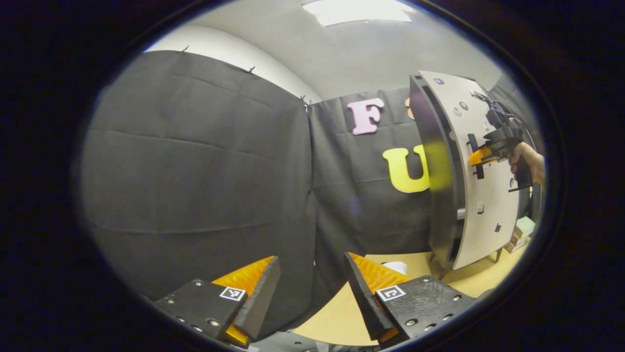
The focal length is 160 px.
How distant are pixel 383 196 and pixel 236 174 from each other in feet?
2.867

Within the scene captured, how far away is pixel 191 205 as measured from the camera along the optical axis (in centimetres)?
46.4

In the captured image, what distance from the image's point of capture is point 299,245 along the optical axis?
93.4 centimetres

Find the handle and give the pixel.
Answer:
(472, 146)

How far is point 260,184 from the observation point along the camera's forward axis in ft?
2.603

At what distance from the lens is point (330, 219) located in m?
1.080

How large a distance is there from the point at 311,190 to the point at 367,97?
1.005 m

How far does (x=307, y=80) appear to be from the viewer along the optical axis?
7.620ft

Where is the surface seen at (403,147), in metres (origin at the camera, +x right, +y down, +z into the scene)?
(0.621, -0.234, 0.911)

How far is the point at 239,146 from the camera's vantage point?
27.91 inches

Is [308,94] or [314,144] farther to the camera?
[308,94]

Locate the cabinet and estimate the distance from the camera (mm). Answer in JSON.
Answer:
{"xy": [442, 195], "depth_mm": 477}

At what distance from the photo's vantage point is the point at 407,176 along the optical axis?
0.864m

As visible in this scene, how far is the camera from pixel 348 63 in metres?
1.782

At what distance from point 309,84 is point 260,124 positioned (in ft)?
7.469

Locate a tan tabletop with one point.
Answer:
(342, 318)

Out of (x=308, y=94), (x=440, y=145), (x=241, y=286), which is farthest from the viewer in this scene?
(x=308, y=94)

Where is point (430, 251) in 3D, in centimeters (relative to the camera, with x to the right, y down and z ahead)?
(79.6, 54.9, 70.4)

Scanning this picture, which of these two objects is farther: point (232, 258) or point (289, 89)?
point (289, 89)

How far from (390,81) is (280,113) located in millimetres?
2446
